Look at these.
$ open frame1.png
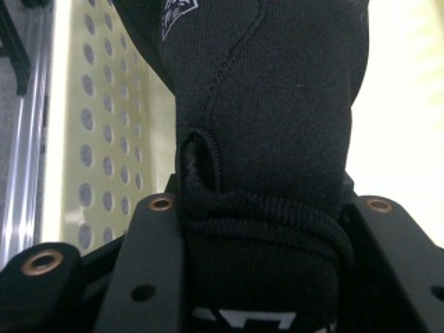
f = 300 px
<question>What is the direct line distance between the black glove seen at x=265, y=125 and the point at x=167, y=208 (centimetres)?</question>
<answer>3.5</answer>
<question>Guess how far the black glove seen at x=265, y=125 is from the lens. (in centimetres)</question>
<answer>6.6</answer>
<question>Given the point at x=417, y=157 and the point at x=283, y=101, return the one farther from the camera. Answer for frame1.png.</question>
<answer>point at x=417, y=157</answer>
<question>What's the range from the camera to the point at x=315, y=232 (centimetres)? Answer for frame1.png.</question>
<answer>6.4</answer>
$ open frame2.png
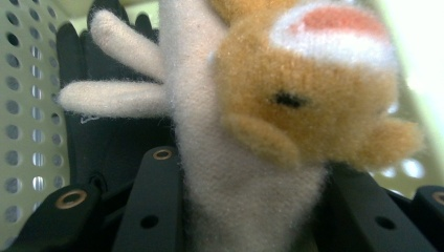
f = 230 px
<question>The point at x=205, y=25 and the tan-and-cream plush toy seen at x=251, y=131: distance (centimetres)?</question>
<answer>3.8</answer>
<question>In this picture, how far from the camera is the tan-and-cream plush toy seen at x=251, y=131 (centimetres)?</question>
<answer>6.1</answer>
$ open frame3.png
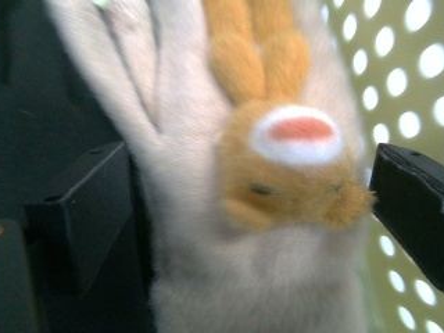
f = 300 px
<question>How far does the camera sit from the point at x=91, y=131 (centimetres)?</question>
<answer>12.5</answer>
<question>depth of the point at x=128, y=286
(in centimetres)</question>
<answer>11.4</answer>
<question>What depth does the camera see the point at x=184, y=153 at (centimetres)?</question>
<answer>10.4</answer>
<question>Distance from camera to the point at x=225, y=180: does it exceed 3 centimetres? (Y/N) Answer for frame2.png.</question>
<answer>Y</answer>
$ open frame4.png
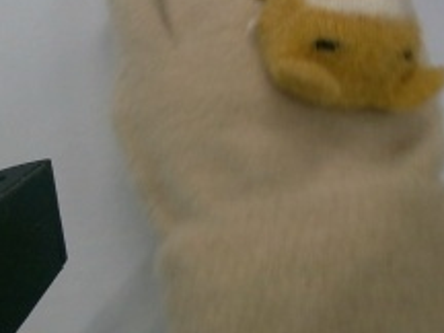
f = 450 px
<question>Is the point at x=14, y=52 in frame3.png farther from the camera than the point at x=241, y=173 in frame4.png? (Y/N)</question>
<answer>Y</answer>
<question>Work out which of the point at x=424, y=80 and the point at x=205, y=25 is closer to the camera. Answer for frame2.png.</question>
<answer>point at x=205, y=25</answer>
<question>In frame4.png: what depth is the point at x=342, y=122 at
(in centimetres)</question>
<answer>10.9</answer>
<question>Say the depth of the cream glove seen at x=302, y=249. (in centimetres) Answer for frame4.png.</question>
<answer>9.7</answer>
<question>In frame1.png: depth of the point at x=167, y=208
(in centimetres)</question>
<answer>8.1</answer>
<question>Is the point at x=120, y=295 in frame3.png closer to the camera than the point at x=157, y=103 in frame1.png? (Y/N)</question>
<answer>Y</answer>
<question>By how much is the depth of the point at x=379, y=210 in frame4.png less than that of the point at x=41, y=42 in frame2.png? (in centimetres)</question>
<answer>6.4</answer>
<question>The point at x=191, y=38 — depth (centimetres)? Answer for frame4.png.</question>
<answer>12.2</answer>
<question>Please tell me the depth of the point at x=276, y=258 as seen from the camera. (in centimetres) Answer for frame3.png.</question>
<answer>10.1</answer>
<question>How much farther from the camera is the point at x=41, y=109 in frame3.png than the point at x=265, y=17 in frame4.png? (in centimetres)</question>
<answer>2.2</answer>
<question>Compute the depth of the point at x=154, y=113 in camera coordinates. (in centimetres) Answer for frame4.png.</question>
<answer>11.4</answer>
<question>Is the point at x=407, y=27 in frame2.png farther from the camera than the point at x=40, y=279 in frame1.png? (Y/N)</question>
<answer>Y</answer>
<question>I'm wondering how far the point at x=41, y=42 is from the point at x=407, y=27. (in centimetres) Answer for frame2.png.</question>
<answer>28.6</answer>
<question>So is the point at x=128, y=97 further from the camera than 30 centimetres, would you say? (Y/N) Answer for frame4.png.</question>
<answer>N</answer>
